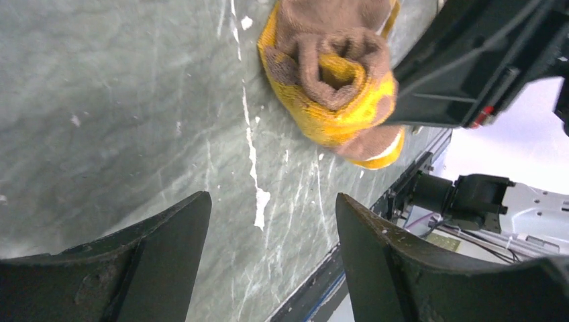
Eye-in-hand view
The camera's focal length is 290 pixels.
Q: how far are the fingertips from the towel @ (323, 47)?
I estimate 90 millimeters.
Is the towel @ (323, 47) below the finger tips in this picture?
No.
